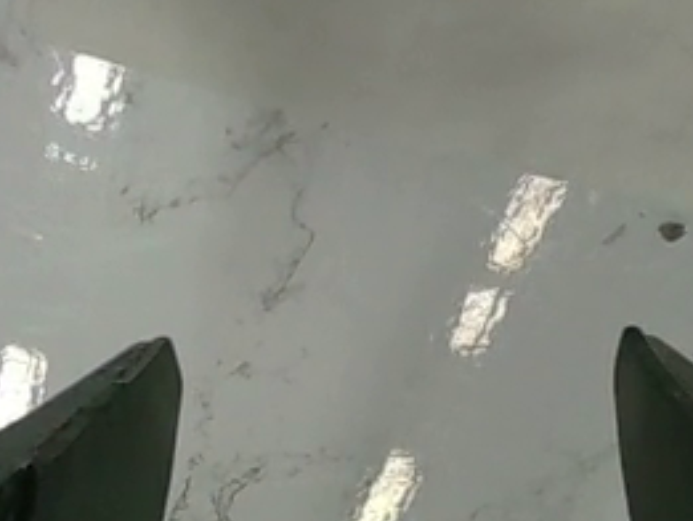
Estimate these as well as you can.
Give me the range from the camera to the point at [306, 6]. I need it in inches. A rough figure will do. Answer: 7 inches
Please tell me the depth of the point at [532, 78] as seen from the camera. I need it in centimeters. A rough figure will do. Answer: 19 centimeters
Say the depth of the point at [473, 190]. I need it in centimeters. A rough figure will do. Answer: 20 centimeters
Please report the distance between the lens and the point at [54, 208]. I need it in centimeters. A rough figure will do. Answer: 21 centimeters
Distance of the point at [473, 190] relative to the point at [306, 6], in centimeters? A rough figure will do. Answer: 5 centimeters
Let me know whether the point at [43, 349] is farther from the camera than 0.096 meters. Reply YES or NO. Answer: YES
